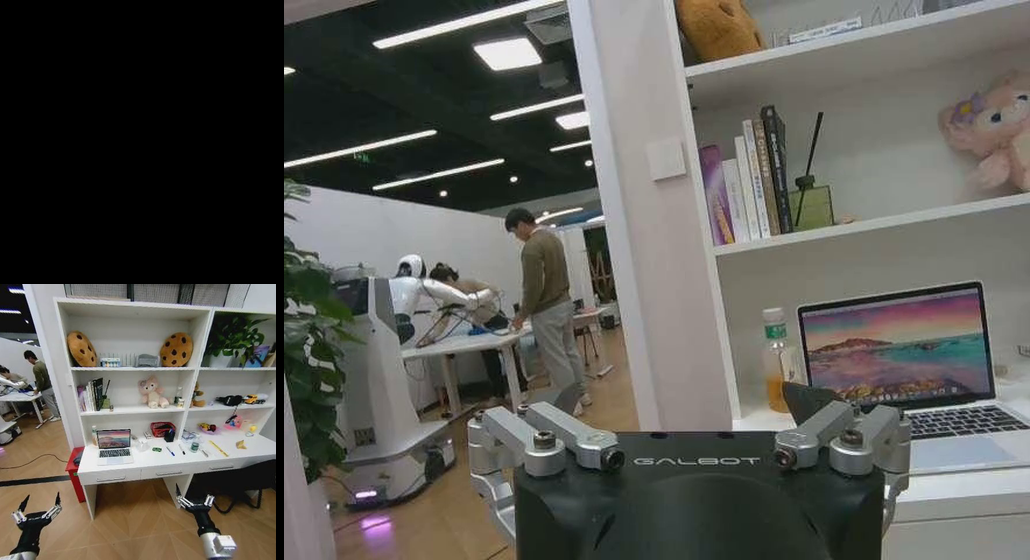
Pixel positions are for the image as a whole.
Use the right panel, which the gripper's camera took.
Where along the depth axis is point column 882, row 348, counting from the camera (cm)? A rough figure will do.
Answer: About 79 cm.
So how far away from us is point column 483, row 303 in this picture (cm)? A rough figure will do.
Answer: About 319 cm.
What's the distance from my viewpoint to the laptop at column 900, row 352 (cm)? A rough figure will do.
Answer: About 78 cm.
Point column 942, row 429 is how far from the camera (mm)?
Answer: About 693 mm.
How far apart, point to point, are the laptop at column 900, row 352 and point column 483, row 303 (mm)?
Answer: About 2917 mm.
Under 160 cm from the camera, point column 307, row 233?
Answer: No.
